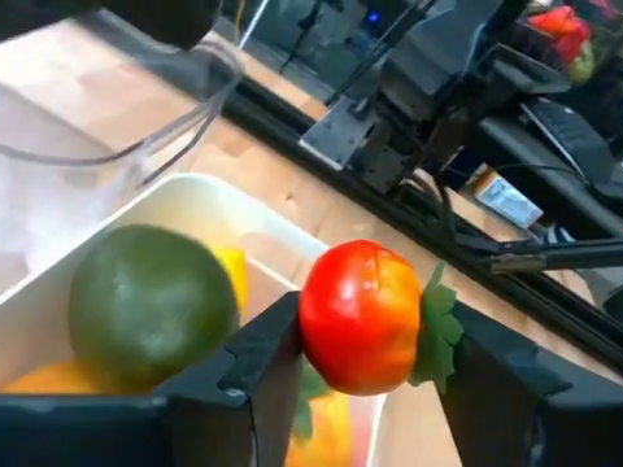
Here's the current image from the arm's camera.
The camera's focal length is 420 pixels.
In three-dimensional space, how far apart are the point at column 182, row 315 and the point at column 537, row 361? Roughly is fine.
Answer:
9 centimeters
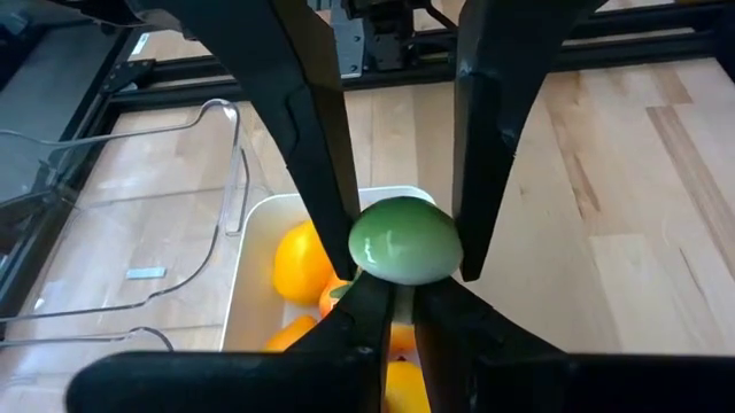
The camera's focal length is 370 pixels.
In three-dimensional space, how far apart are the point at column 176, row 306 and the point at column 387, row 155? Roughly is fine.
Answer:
25 centimeters
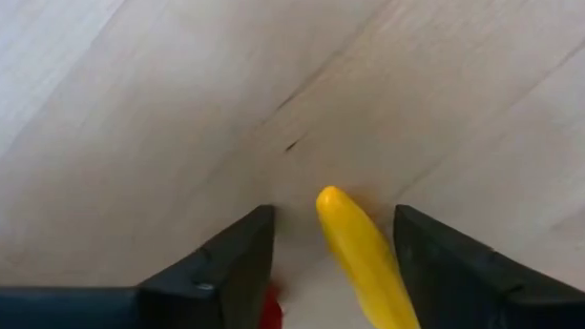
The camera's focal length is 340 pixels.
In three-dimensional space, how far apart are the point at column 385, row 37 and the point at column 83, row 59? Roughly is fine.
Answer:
8 centimeters
